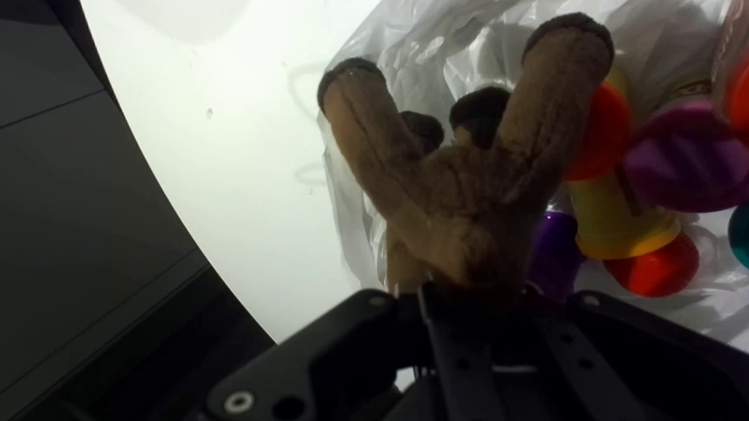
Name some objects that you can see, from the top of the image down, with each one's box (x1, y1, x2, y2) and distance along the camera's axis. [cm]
- red play dough container: [565, 67, 632, 181], 19.3 cm
- purple play dough container: [623, 93, 749, 213], 18.7 cm
- yellow play dough container: [568, 165, 681, 260], 22.5 cm
- purple play dough container: [528, 211, 585, 302], 25.3 cm
- red play dough container: [603, 233, 699, 298], 22.5 cm

